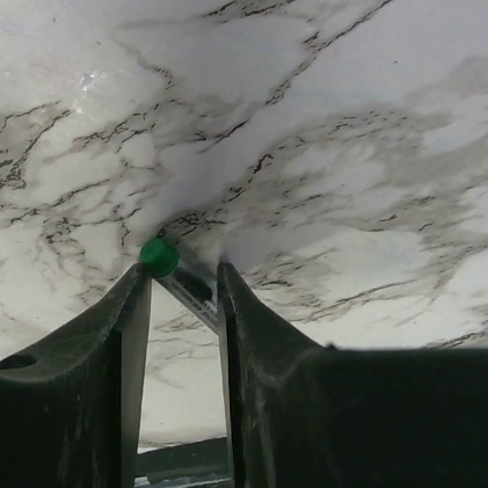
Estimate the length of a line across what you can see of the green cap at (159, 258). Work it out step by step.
Real size ≈ 1.2 cm
Edges: (145, 244), (172, 271)
Apparent size = √((172 − 145)² + (271 − 244)²) = 38 px
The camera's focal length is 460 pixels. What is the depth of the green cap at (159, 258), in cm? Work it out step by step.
Depth = focal length × real size / apparent size = 460 × 1.2 / 38 = 14.5 cm
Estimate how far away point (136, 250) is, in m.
0.143
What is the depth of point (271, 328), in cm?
9.0
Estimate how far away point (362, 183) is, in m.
0.122
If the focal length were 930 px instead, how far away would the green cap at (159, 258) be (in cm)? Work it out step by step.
Depth = focal length × real size / apparent size = 930 × 1.2 / 38 = 29.4 cm
